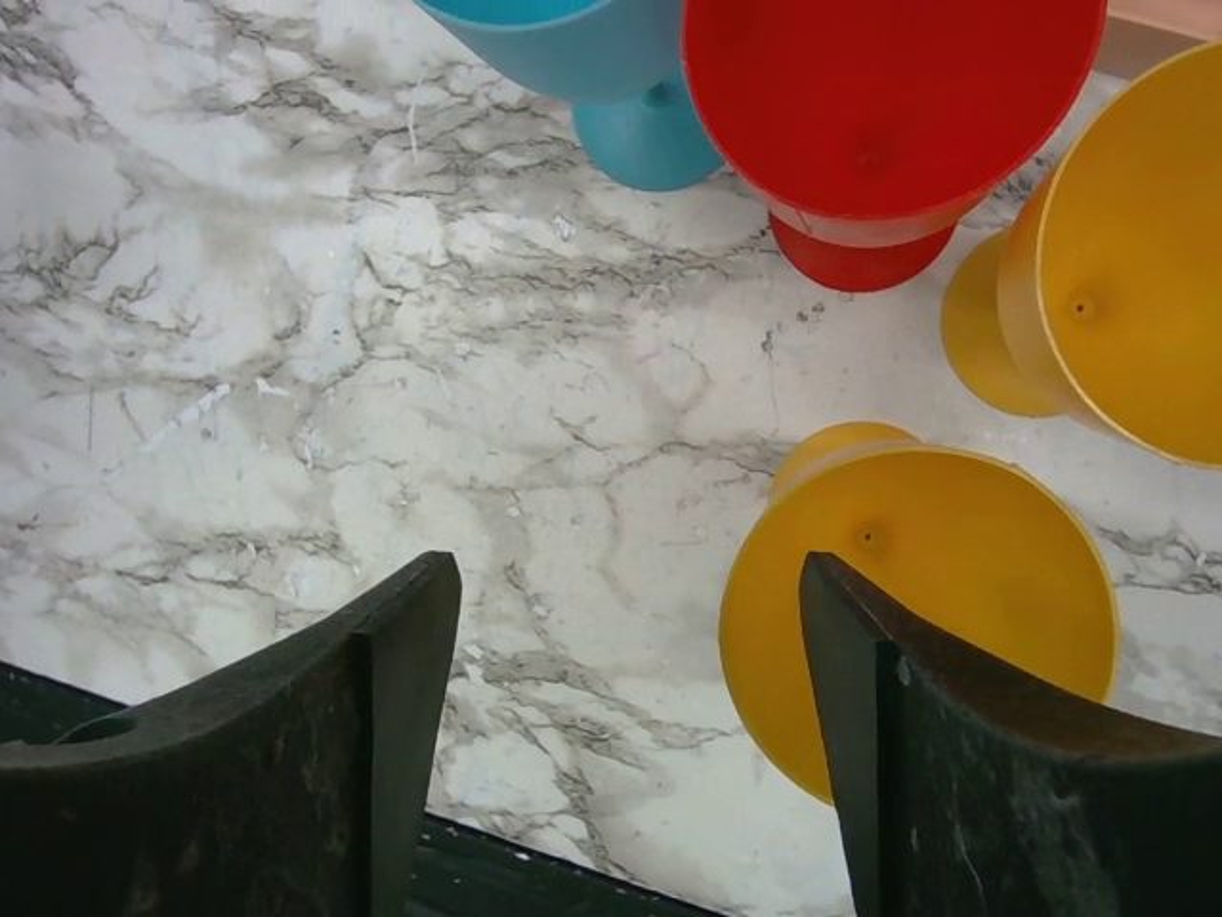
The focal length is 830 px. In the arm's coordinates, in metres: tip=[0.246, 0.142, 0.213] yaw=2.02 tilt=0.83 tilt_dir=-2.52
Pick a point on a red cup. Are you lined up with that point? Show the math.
Red cup: at (896, 62)
Going straight down, the gripper lands at: (740, 482)
Error right in the image ≈ 0.053 m
Error up in the image ≈ 0.120 m
Image right, in the arm's axes = (cos(yaw), sin(yaw)) = (cos(2.02), sin(2.02)) = (-0.434, 0.901)
Image up, in the arm's axes = (-sin(yaw), cos(yaw)) = (-0.901, -0.434)
Move = error right × image right + error up × image up = 0.053 × (-0.434, 0.901) + 0.120 × (-0.901, -0.434) = (-0.131, -0.004) m
Target = tip + move = (0.246, 0.142) + (-0.131, -0.004) = (0.115, 0.138) m
Distance to move = √((-0.131)² + (-0.004)²) = 0.131 m
Lined up (within 0.02 m)? 0.131 ≥ 0.02, so no
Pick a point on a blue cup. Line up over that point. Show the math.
Blue cup: at (587, 52)
Going straight down, the gripper lands at: (740, 482)
Error right in the image ≈ -0.020 m
Error up in the image ≈ 0.113 m
Image right, in the arm's axes = (cos(yaw), sin(yaw)) = (cos(2.02), sin(2.02)) = (-0.434, 0.901)
Image up, in the arm's axes = (-sin(yaw), cos(yaw)) = (-0.901, -0.434)
Move = error right × image right + error up × image up = -0.020 × (-0.434, 0.901) + 0.113 × (-0.901, -0.434) = (-0.093, -0.067) m
Target = tip + move = (0.246, 0.142) + (-0.093, -0.067) = (0.153, 0.075) m
Distance to move = √((-0.093)² + (-0.067)²) = 0.115 m
Lined up to begin with (within 0.02 m)? 0.115 ≥ 0.02, so no
